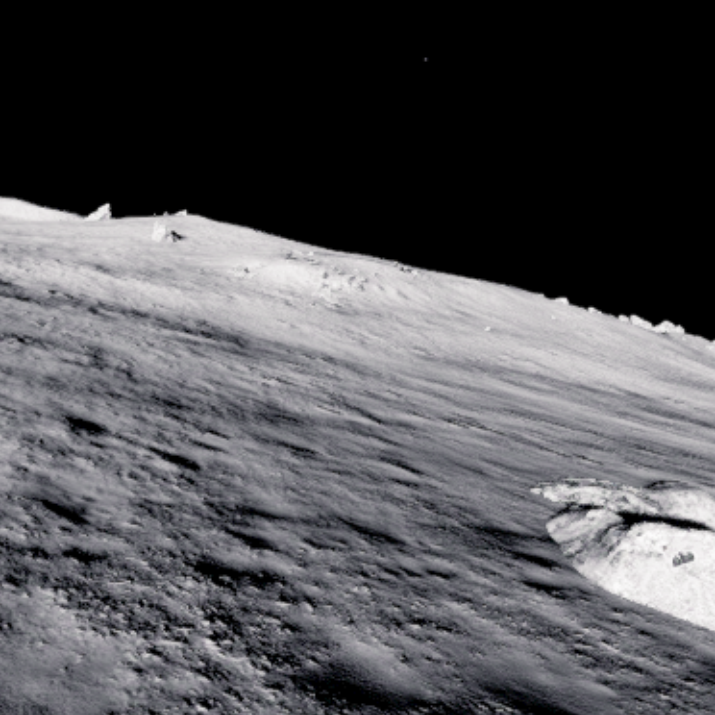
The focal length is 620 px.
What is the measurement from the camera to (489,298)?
226ft

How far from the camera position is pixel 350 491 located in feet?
33.9

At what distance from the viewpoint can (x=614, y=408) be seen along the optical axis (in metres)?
35.4

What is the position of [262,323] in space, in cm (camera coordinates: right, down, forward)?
(-618, -206, 3907)

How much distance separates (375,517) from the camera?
9.27m

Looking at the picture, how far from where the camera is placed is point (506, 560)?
8.52m

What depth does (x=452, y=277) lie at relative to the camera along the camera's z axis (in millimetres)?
75366

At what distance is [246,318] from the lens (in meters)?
40.0

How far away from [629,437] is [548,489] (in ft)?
46.7

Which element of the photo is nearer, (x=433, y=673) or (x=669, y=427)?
(x=433, y=673)

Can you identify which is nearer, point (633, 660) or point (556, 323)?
point (633, 660)

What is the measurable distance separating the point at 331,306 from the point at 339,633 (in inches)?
1816

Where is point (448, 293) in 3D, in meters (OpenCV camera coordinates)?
(9.38, -6.60, 65.95)

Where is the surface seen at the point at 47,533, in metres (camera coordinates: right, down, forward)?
(-3.35, 1.90, 6.32)

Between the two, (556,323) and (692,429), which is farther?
(556,323)

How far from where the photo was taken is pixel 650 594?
782cm

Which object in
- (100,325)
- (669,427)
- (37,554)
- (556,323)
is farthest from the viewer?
(556,323)

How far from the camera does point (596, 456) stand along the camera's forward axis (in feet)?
63.5

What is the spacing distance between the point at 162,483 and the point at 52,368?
316 inches

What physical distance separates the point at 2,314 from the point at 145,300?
1654cm

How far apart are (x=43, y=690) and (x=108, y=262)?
54167 mm

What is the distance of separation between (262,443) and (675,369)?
55267 mm

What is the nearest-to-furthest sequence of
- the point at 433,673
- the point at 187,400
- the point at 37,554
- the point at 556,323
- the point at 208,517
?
the point at 433,673 < the point at 37,554 < the point at 208,517 < the point at 187,400 < the point at 556,323
